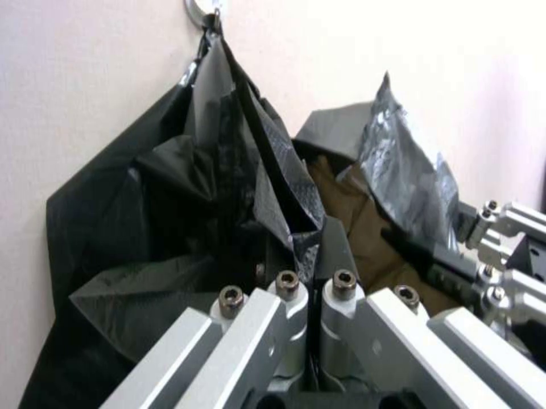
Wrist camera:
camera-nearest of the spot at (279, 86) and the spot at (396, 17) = spot at (279, 86)
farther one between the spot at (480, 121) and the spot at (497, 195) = spot at (497, 195)
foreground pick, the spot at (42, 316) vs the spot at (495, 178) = spot at (42, 316)
